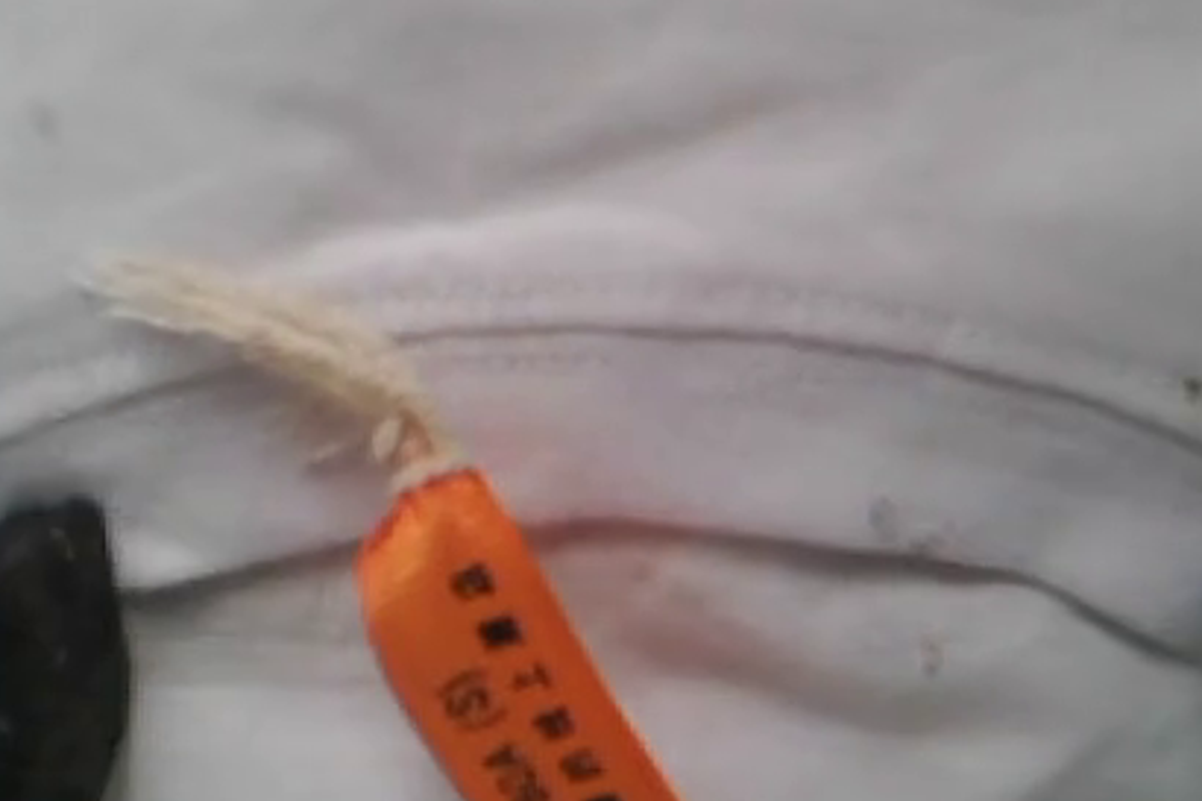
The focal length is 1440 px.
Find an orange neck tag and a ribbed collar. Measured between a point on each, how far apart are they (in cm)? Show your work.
Orange neck tag: at (511, 732), depth ≈ 11.0 cm
Ribbed collar: at (957, 385), depth ≈ 11.8 cm
Difference in the image plane ≈ 4.4 cm
Depth difference = 11.8 − 11.0 = 0.8 cm
Straight-line distance = √(difference in the image plane² + depth difference²) = √(4.4² + 0.8²) = 4.5 cm
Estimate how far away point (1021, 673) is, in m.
0.125
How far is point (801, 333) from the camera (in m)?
0.117
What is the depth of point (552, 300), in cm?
11.6
